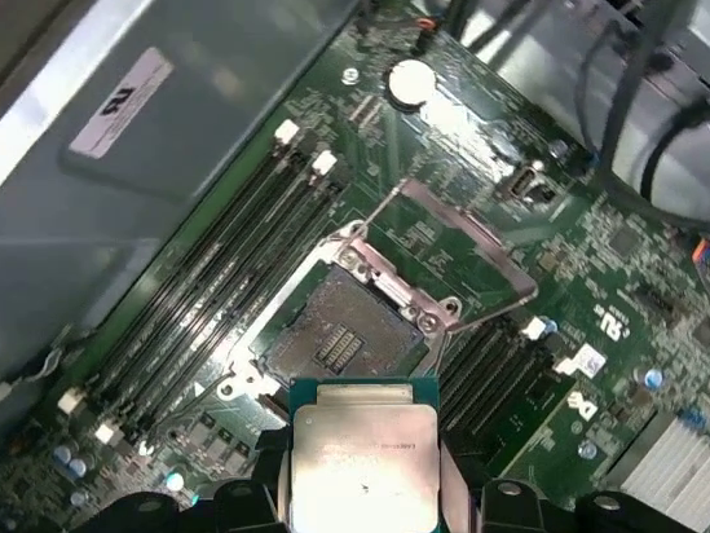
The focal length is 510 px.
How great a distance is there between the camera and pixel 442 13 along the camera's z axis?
245mm

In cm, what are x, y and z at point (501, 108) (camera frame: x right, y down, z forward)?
(6.7, -7.3, 23.6)

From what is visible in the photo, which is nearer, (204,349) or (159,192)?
(159,192)

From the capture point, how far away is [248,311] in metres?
0.232

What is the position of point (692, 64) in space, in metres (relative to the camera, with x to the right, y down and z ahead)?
(0.110, -0.066, 0.167)

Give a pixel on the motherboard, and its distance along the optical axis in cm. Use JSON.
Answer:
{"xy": [621, 249], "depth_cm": 24.2}

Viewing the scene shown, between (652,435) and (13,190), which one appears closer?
(13,190)

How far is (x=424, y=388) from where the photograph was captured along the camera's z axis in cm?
15.7

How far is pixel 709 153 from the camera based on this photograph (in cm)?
25.5

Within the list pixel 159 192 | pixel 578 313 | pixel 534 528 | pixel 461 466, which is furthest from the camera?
pixel 578 313

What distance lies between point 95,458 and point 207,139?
6.21 inches

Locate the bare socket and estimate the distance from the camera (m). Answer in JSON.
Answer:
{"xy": [340, 334], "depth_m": 0.234}

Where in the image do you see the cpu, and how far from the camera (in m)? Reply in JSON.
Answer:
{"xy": [365, 468], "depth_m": 0.147}

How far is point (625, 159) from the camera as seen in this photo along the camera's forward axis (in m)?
0.252

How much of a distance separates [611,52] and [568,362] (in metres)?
0.153

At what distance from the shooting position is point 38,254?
0.135 metres

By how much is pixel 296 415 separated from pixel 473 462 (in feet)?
0.164

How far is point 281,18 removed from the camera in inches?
6.54

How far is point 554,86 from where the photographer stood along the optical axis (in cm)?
25.0

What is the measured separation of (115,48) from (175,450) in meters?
0.199
